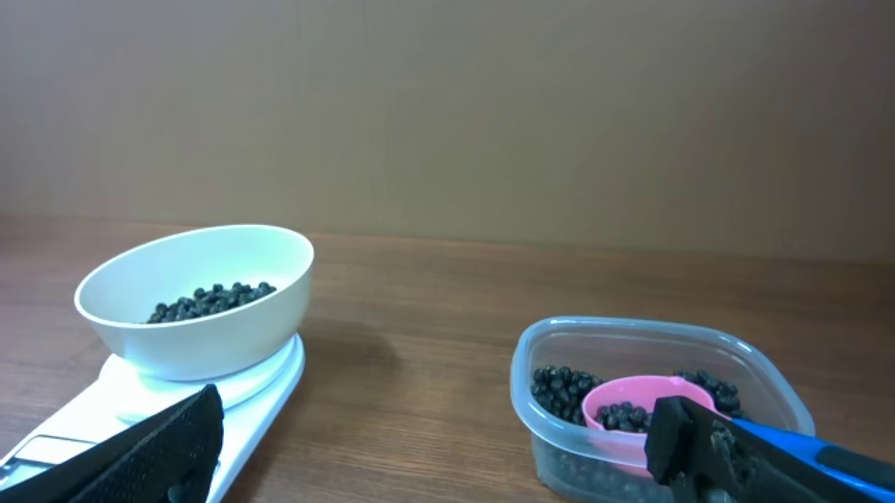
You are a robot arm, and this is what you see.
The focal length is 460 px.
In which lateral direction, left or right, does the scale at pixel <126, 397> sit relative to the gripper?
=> From what I can see, left.
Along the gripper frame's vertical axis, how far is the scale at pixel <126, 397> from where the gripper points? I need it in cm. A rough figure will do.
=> Move 16 centimeters down.
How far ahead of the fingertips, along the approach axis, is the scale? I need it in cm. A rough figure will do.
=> 17 centimeters.
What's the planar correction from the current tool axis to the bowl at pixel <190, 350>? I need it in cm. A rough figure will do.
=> Move 17 centimeters left and 11 centimeters down.
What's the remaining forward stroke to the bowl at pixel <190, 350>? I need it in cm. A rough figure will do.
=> It's 17 centimeters.
